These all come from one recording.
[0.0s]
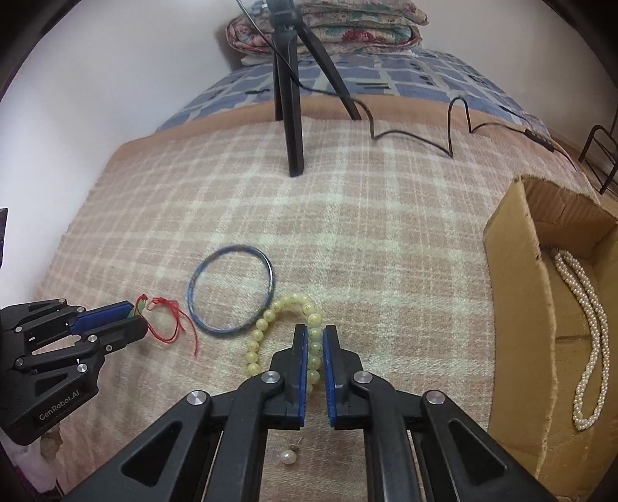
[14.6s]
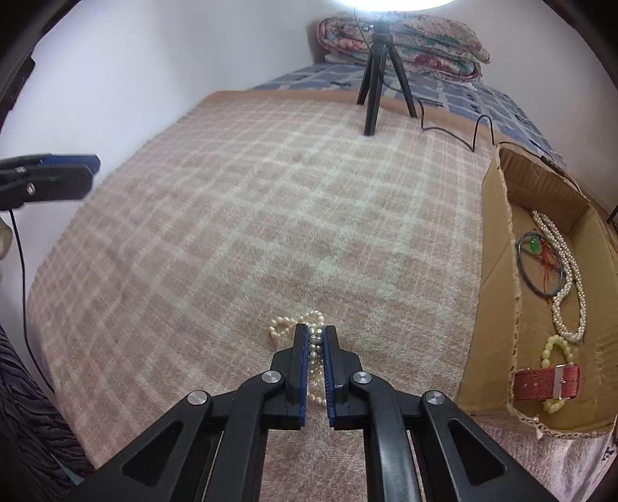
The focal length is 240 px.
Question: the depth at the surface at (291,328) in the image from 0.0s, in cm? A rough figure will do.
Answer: 14 cm

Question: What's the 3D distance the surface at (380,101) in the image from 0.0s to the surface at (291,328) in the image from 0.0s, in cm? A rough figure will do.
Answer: 34 cm

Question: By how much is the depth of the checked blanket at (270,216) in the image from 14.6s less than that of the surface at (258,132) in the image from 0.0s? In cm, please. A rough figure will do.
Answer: 5 cm

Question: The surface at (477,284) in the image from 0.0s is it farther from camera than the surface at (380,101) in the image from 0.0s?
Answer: nope

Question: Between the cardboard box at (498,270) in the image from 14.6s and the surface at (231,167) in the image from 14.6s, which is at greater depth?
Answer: the surface at (231,167) in the image from 14.6s

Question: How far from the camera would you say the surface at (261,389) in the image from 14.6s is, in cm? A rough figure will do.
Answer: 7 cm

